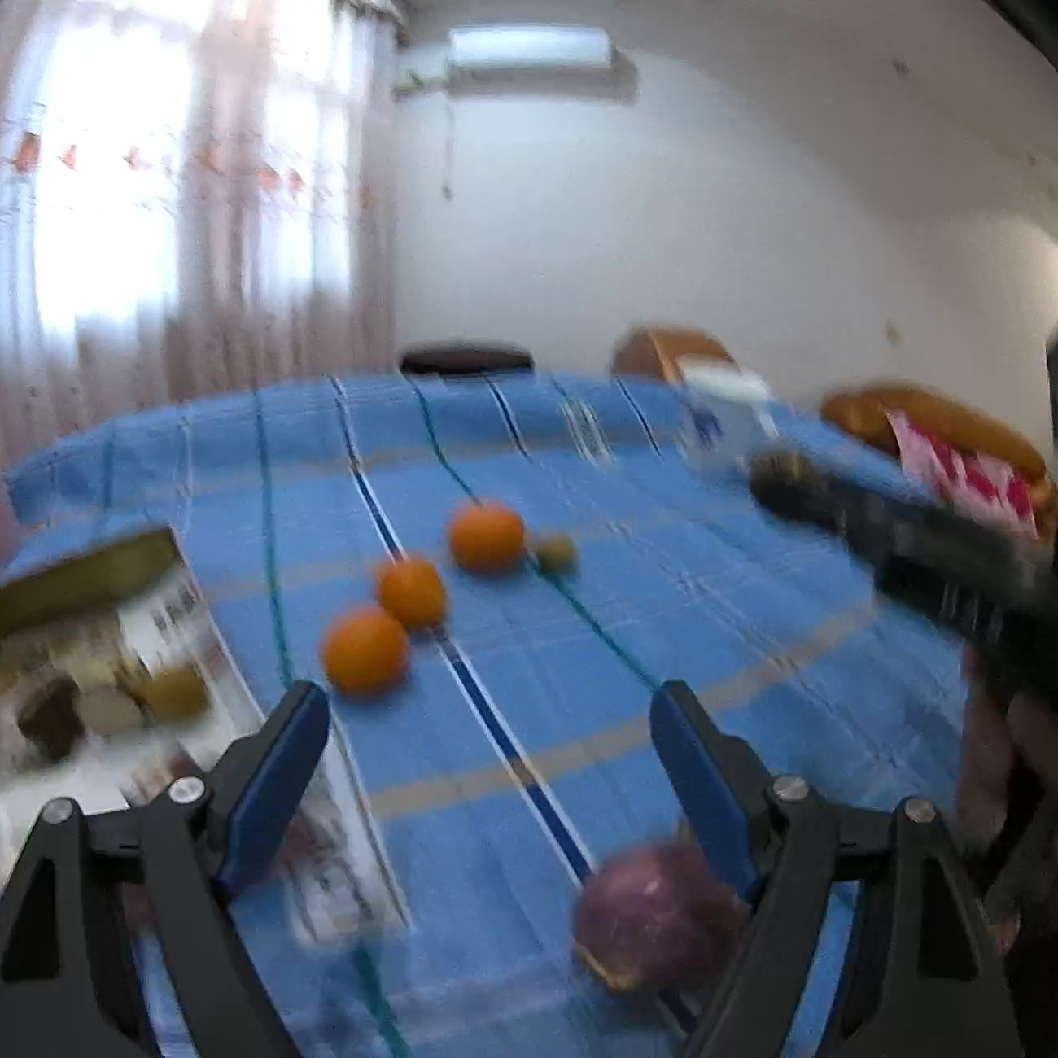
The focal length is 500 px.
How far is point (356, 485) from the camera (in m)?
0.39
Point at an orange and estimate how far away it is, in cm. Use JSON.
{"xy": [363, 648], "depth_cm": 19.9}
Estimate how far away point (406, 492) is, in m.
0.38
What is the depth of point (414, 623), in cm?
23.9
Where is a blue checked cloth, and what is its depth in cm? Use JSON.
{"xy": [295, 487], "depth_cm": 38.6}
